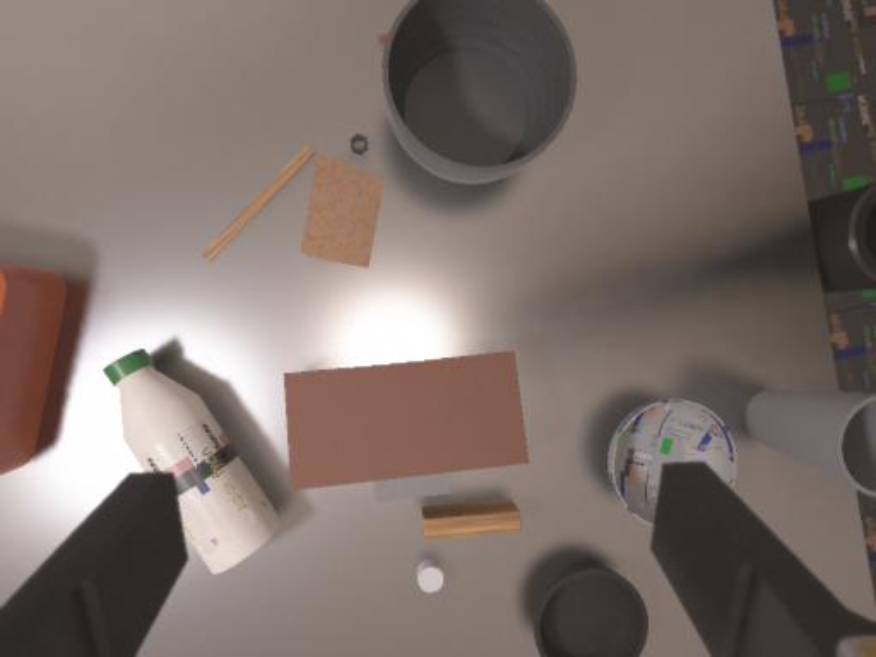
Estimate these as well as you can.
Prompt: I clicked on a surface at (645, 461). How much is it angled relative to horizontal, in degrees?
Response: 0

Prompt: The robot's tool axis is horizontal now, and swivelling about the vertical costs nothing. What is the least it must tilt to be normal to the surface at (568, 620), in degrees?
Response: 90

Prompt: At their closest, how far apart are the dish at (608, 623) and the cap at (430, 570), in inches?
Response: 2.9

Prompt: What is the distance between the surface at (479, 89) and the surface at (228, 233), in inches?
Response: 8.8

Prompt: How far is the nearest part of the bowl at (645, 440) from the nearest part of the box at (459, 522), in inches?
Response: 2.9

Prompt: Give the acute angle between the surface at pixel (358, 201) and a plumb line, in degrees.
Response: 49

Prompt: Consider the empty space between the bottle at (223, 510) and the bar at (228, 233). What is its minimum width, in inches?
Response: 3.0

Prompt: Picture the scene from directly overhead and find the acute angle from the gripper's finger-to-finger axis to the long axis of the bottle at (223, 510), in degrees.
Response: 59

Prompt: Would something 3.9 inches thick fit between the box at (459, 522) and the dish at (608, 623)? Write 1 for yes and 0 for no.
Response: 0

